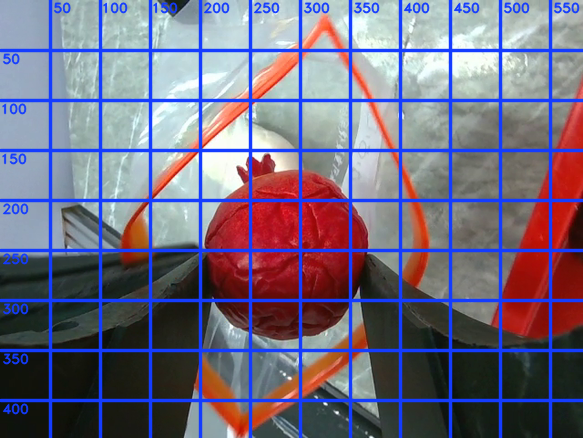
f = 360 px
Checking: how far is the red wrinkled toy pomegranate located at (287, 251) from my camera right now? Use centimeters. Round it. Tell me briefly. 12 centimeters or so.
